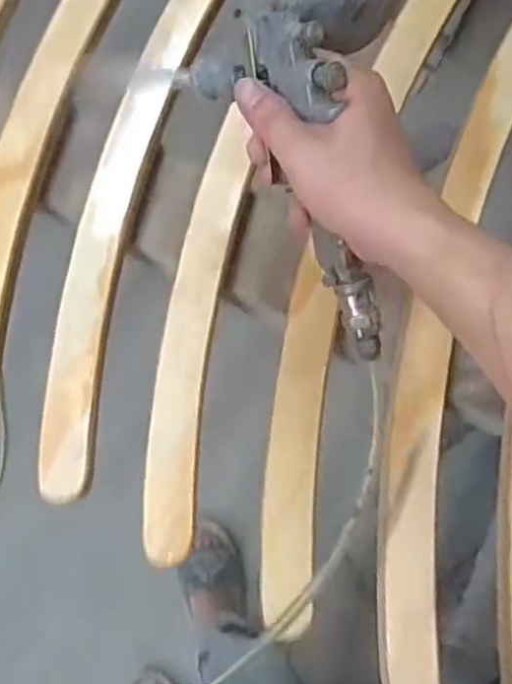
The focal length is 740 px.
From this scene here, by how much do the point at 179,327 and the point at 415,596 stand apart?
0.264m

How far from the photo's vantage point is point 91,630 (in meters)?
1.202

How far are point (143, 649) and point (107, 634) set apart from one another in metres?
0.062

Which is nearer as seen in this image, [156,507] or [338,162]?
[338,162]

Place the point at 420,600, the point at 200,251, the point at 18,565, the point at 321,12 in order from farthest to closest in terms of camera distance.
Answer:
the point at 18,565, the point at 200,251, the point at 420,600, the point at 321,12

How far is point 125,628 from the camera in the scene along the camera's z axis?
1200mm

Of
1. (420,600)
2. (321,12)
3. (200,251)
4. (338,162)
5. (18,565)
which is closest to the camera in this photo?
(338,162)

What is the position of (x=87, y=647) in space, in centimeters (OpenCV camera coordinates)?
(-27.5, 49.6, 119.9)

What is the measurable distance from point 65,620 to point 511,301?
1068 mm

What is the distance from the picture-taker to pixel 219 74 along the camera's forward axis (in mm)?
453

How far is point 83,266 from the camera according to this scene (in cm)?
58.1

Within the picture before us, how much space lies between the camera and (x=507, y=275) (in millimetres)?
356

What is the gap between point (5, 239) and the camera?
592mm

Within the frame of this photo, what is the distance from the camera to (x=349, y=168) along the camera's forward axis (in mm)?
369

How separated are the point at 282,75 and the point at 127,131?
0.243 metres

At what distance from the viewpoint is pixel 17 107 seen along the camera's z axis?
0.613m

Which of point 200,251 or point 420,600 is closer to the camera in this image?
point 420,600

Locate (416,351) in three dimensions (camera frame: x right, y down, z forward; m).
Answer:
(0.122, 0.007, 0.560)

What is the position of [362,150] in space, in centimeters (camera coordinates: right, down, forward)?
(5.3, -9.5, 36.6)

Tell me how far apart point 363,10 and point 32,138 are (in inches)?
12.39

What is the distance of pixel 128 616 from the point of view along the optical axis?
1.202 meters

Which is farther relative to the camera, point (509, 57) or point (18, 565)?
point (18, 565)

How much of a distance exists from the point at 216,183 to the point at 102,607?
33.64 inches
